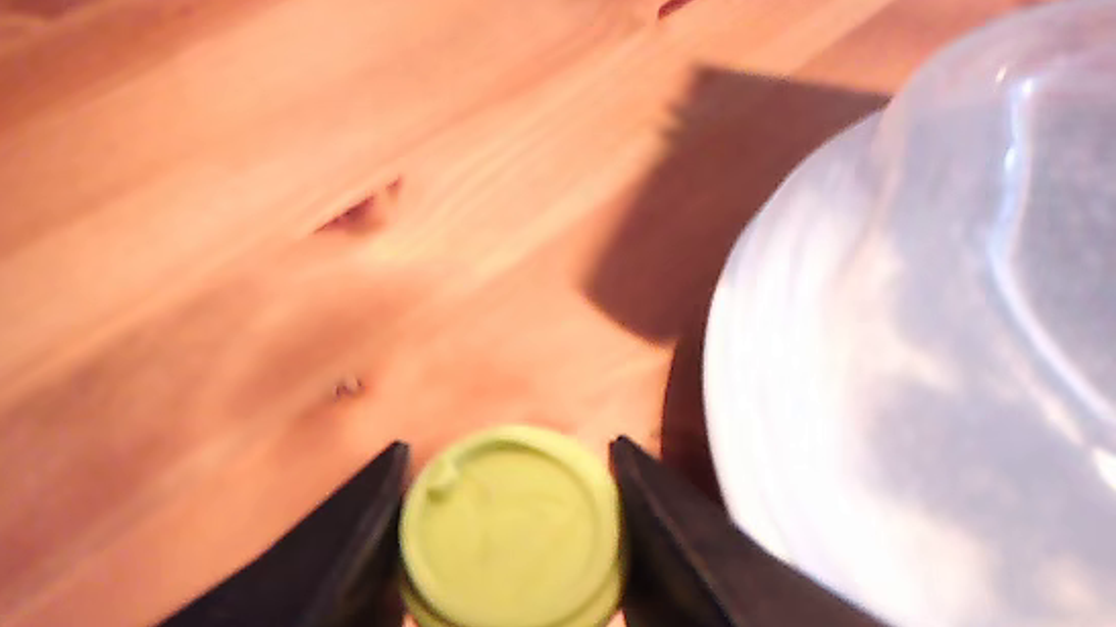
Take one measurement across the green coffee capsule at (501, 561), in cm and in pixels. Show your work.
Actual size ≈ 2.6 cm
Edge pixels: (400, 561), (623, 561)
Size in the image = 623 - 400 = 223 px
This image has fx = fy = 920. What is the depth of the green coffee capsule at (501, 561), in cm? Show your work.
Depth = focal length · actual size / size in the image = 920 · 2.6 / 223 = 10.7 cm
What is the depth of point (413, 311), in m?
0.23
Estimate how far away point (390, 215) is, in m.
0.26
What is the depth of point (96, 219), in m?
0.26
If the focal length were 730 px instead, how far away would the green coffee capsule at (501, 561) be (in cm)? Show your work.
Depth = focal length · actual size / size in the image = 730 · 2.6 / 223 = 8.5 cm
